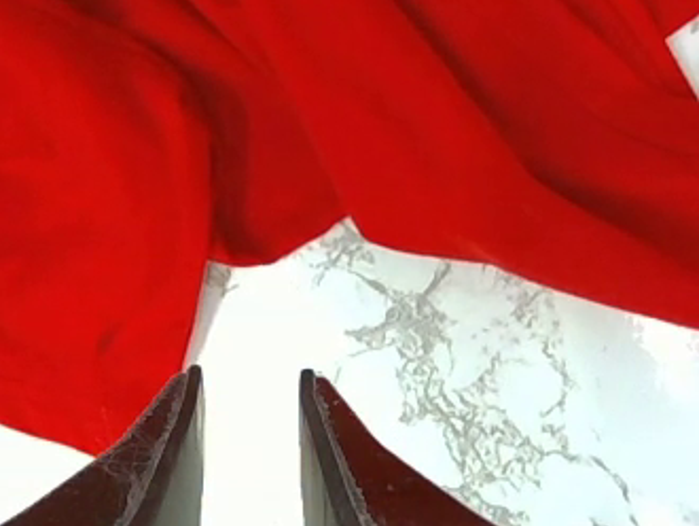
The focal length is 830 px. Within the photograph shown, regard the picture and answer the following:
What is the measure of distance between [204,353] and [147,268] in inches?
1.47

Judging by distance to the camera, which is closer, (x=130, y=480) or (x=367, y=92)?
(x=130, y=480)

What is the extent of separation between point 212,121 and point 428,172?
0.080 m

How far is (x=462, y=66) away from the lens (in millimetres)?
255

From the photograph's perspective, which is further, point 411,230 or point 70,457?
point 70,457

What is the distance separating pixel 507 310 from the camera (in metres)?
0.273

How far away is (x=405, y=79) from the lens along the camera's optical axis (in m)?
0.247

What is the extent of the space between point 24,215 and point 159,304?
0.214 ft

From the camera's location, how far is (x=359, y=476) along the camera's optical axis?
0.097m

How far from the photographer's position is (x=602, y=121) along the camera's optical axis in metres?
0.252

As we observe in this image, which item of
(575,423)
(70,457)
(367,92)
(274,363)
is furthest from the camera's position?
(70,457)

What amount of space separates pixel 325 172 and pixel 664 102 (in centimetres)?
10.1

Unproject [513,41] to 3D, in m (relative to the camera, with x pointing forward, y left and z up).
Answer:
(0.252, -0.048, 0.065)

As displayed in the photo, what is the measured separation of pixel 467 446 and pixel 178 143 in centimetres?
14.2

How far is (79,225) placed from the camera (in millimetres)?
300

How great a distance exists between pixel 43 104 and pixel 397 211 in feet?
0.428

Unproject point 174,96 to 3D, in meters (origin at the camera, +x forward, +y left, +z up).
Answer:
(0.280, 0.060, 0.057)

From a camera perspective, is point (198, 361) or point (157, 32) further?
point (198, 361)

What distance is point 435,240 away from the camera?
258 mm

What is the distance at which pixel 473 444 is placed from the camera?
0.282 m

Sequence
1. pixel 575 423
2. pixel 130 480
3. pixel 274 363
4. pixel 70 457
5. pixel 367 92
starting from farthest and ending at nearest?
pixel 70 457 → pixel 274 363 → pixel 575 423 → pixel 367 92 → pixel 130 480

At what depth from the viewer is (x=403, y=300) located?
0.281m

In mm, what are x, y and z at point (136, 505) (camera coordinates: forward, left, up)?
(86, 23, -26)
